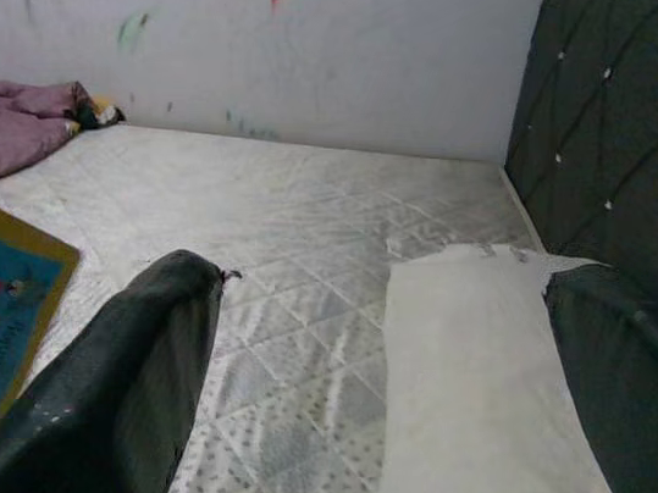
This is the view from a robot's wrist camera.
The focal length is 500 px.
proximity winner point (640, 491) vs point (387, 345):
point (640, 491)
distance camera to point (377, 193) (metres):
1.224
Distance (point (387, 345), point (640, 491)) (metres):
0.621
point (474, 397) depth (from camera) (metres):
0.454
